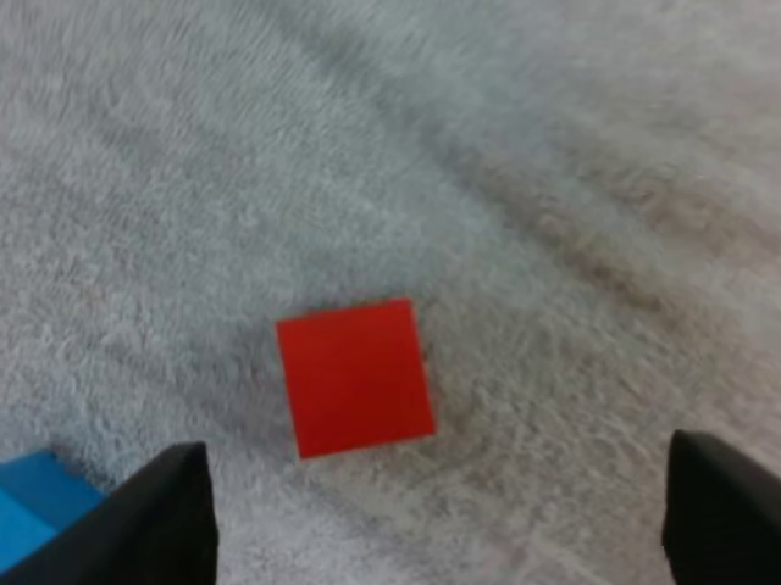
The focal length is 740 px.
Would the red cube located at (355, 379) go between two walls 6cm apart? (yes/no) Yes
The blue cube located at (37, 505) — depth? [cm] 20.6cm
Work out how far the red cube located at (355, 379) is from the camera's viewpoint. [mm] 205mm
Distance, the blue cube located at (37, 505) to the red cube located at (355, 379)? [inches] 3.7in
